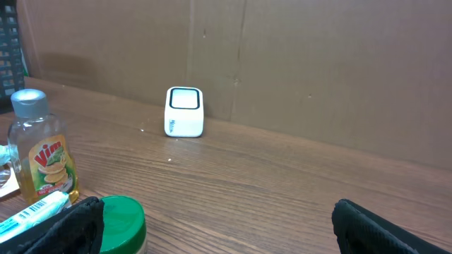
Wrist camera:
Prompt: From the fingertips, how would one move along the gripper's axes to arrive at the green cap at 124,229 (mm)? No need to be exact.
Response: left: 90 mm, down: 99 mm, forward: 75 mm

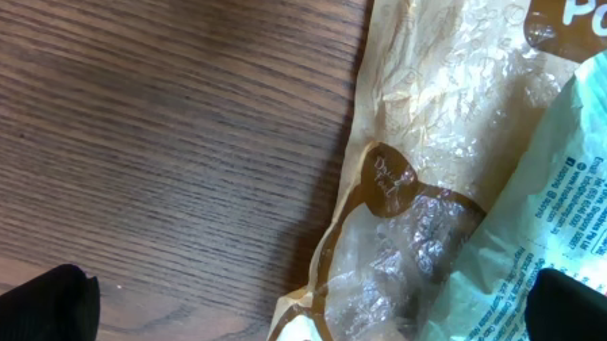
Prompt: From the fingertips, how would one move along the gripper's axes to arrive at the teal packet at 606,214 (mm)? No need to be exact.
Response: right: 66 mm, up: 17 mm, forward: 5 mm

